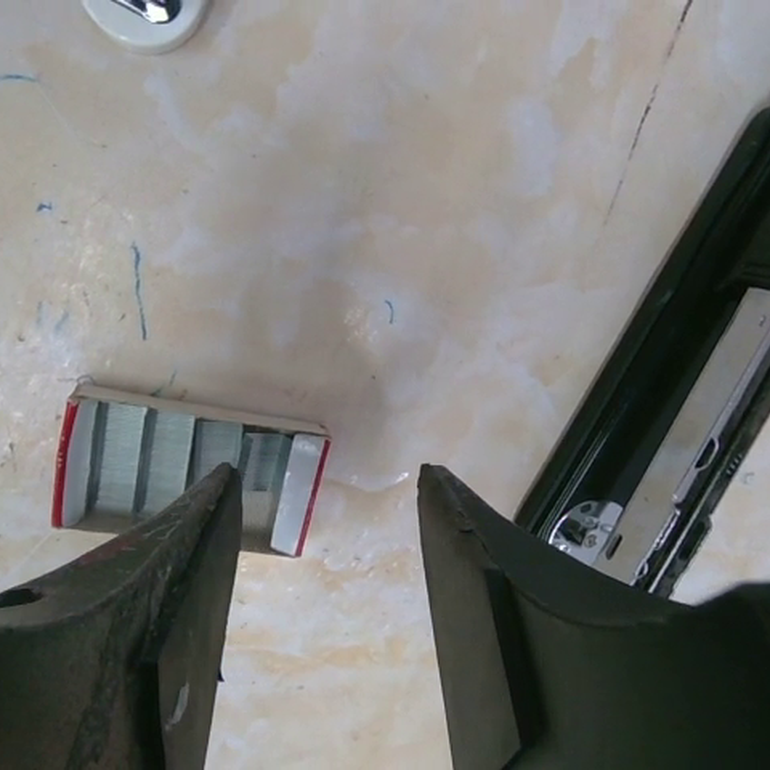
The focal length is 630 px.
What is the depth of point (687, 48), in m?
0.17
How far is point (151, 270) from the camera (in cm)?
15.9
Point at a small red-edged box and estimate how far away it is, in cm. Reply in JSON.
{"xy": [133, 449], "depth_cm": 17.1}
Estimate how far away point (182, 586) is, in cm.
9.0
